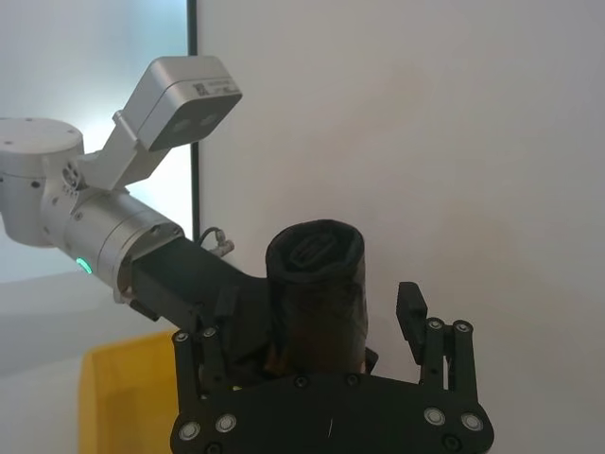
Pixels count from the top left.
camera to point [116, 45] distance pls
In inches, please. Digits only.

28.1

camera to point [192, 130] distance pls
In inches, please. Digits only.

7.4

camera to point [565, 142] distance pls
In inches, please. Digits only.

9.5

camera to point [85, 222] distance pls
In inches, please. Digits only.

9.1

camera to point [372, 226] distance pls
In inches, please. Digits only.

15.9

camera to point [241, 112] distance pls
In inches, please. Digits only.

25.1

